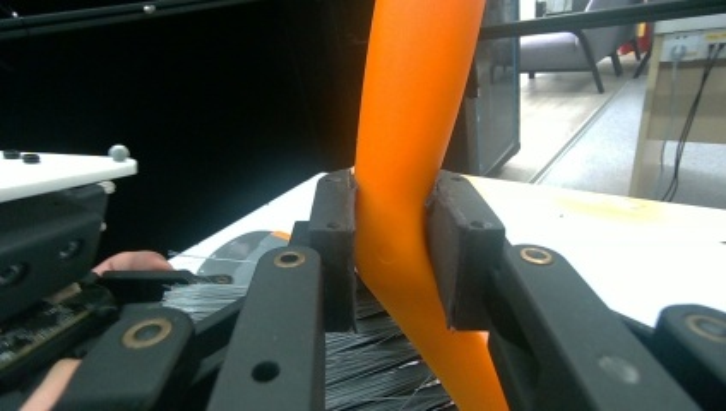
The actual distance between the hand brush at (408, 129) and the spot at pixel (158, 26) is close to 115.1 centimetres.
The straight-line distance between the spot at pixel (321, 139) and the spot at pixel (720, 185) is 141.6 centimetres.
The depth at the hand brush at (408, 129) is 8.5 centimetres.
In this image, the depth of the spot at pixel (720, 185) is roughly 123.1 centimetres.
Of the spot at pixel (321, 139) and the spot at pixel (158, 26), the one sitting further away is the spot at pixel (321, 139).
